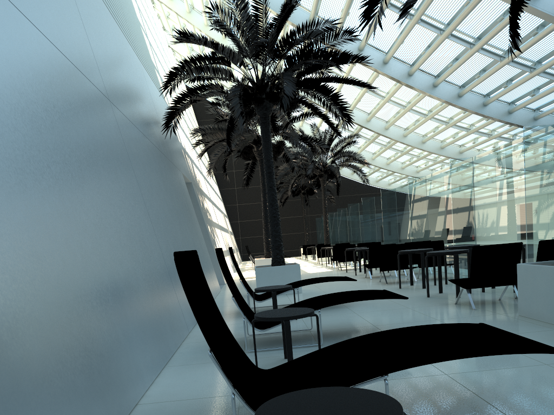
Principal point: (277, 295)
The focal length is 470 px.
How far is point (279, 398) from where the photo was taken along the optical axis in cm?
195

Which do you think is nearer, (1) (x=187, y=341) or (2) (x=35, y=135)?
(2) (x=35, y=135)

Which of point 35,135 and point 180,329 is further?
point 180,329

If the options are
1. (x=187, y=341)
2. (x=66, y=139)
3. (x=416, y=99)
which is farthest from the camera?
(x=416, y=99)

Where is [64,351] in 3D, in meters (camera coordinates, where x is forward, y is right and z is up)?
(2.75, -1.24, -0.33)

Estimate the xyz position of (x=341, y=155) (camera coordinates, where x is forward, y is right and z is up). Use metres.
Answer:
(23.80, 3.24, 7.04)

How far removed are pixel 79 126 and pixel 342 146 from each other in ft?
65.2

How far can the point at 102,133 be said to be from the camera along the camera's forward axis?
5297 millimetres

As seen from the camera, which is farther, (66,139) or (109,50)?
(109,50)

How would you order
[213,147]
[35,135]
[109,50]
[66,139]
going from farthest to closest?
[213,147] > [109,50] > [66,139] > [35,135]

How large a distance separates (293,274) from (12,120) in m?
7.68

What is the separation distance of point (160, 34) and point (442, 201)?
18.5 metres

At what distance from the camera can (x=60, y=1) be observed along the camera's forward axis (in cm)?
529

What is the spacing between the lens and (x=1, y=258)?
239cm

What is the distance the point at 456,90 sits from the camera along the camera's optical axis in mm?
16482

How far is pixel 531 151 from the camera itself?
751 centimetres

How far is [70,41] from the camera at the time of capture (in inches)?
203

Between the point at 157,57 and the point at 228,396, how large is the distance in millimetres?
16561

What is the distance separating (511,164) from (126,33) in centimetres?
841

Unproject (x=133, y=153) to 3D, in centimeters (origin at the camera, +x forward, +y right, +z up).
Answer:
(670, -204, 202)

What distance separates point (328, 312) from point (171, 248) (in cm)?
264

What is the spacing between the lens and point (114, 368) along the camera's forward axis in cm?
343

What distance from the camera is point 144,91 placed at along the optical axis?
1016 cm
